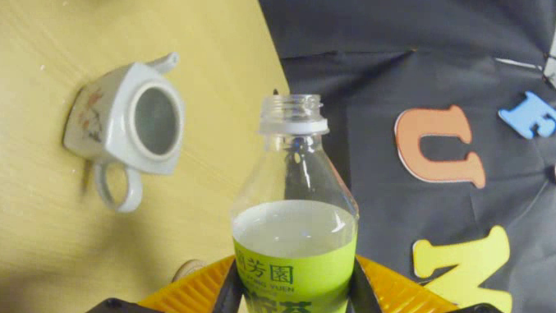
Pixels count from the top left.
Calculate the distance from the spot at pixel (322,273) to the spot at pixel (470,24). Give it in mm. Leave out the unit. 1073
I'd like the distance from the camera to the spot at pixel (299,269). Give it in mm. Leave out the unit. 88
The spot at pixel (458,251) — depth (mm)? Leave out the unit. 459
